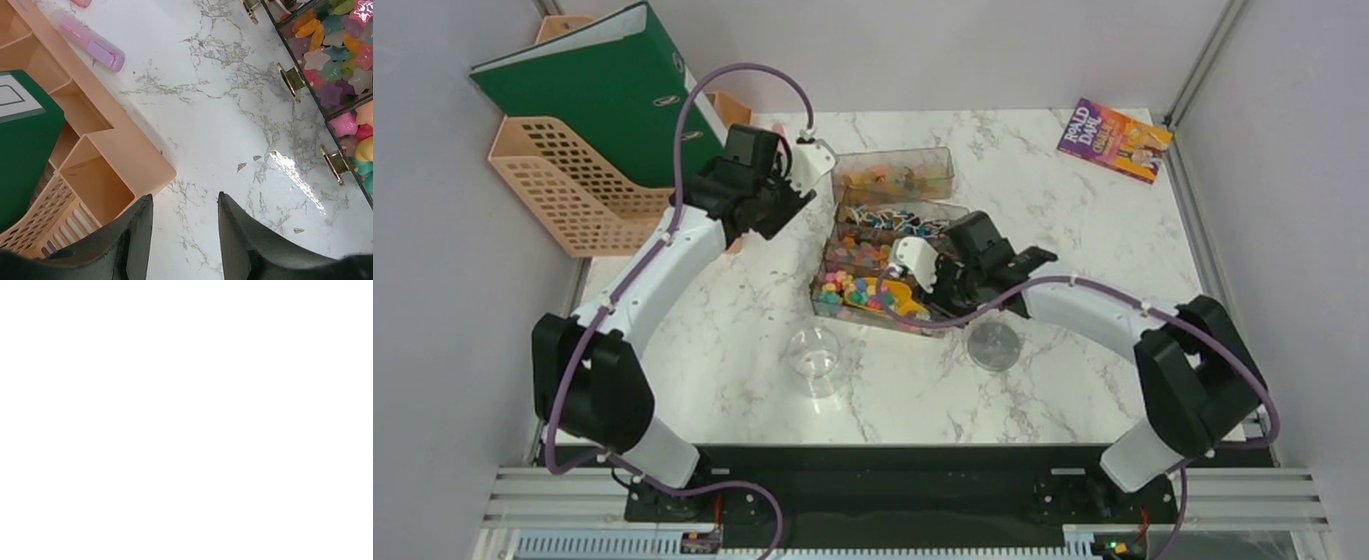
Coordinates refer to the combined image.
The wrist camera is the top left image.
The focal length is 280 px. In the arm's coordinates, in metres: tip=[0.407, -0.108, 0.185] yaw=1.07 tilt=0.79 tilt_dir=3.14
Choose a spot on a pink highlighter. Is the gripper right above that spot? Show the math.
Pink highlighter: at (91, 45)
Going straight down, the gripper lands at: (255, 152)
Error right in the picture ≈ -0.194 m
Error up in the picture ≈ 0.121 m
Picture right, in the arm's axes = (cos(yaw), sin(yaw)) = (cos(1.07), sin(1.07)) = (0.480, 0.877)
Picture up, in the arm's axes = (-sin(yaw), cos(yaw)) = (-0.877, 0.480)
Move = error right · picture right + error up · picture up = -0.194 · (0.480, 0.877) + 0.121 · (-0.877, 0.480) = (-0.199, -0.112) m
New position = tip + move = (0.407, -0.108) + (-0.199, -0.112) = (0.208, -0.220) m
Length of the move = √((-0.199)² + (-0.112)²) = 0.228 m
Lined up (within 0.02 m)? 0.228 ≥ 0.02, so no
